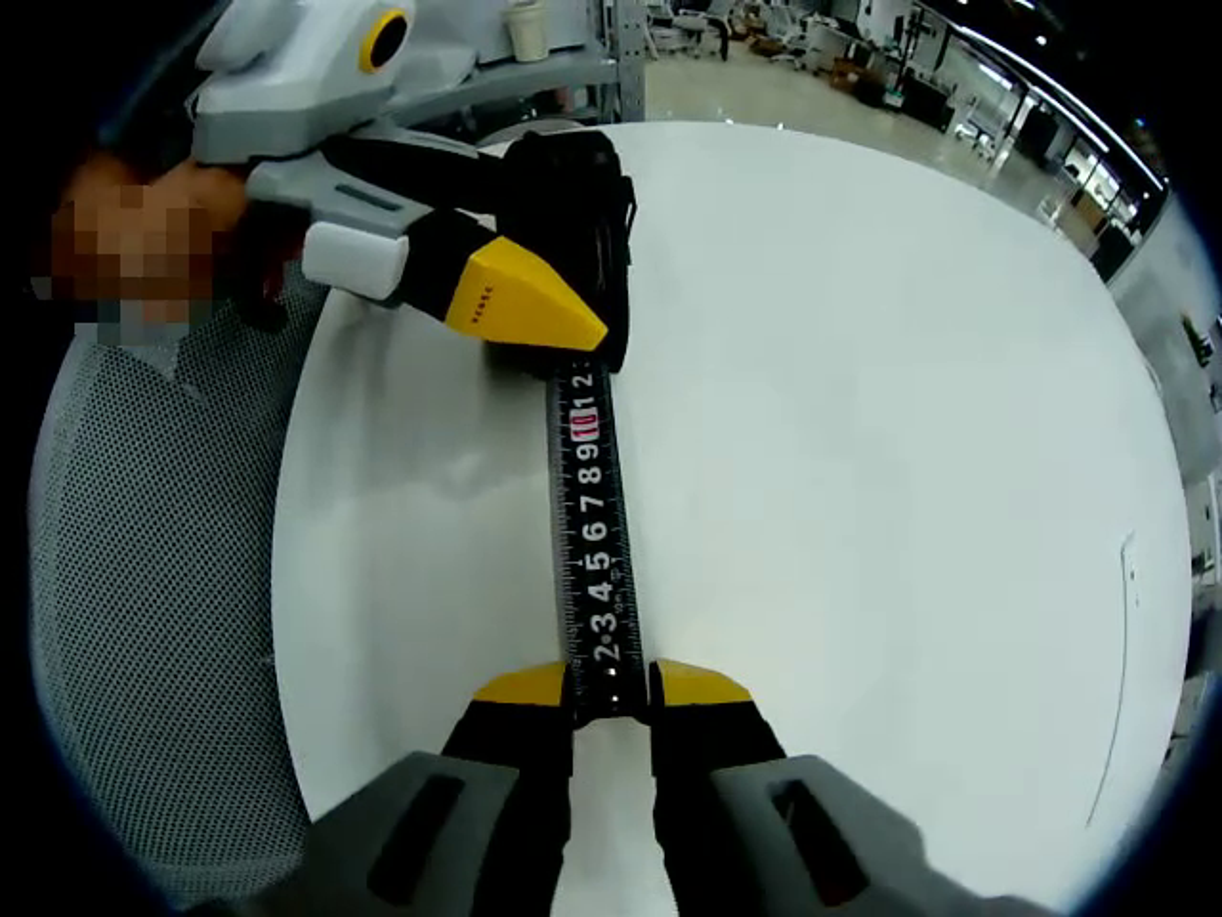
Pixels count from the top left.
**Question:** Estimate the tape measure at <600, 625>'s real width, not how big it looks in the image.
**Answer:** 0.022 m

